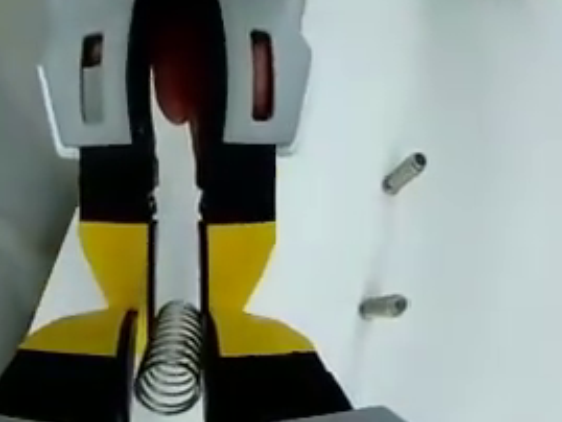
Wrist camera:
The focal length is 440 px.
[request] More than 90 mm between the camera and the point at [149, 59]? Return a boolean.
[reply] true
[request] Report the depth value at the point at [483, 239]. In mm, please.
[reply] approximately 382 mm
[request] What distance separates the thin pin at [385, 308] from the camera in mm?
[reply] approximately 300 mm
[request] Which one is farther, camera-wise: the point at [86, 21] or the point at [337, 360]?
[reply] the point at [337, 360]
[request] Judge whether the point at [268, 287] lies more than 780 mm away from the camera. Return a boolean.
[reply] false
[request] Which is closer: the point at [293, 291], the point at [130, 228]?
[reply] the point at [130, 228]
[request] How far from the point at [86, 21] is the thin pin at [385, 308] in mm?
[reply] approximately 261 mm
